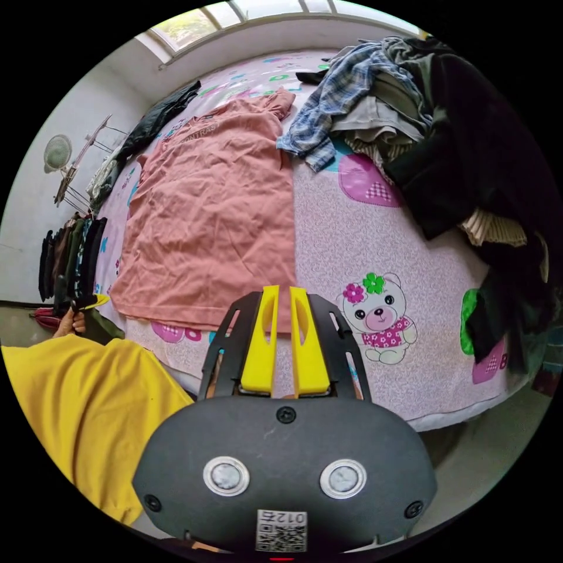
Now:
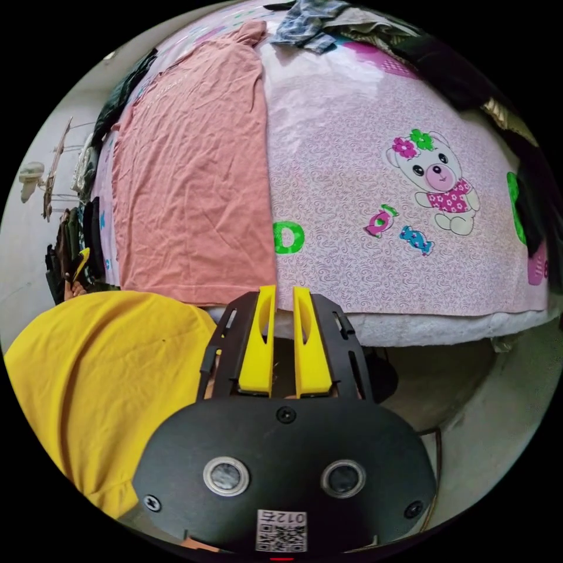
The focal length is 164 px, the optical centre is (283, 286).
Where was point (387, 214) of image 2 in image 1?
hidden
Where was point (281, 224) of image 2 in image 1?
hidden
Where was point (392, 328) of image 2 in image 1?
hidden
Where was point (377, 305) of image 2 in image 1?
hidden
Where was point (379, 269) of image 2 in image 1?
hidden
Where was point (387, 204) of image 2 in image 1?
hidden
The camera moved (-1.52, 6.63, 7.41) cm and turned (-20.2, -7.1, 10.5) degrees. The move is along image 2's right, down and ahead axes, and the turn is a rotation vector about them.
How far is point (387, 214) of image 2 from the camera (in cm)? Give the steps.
Same point in image 1: hidden, so can't triangulate
Estimated depth ≈ 13.5 cm
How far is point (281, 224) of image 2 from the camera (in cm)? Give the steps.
Same point in image 1: hidden, so can't triangulate
Estimated depth ≈ 16.9 cm
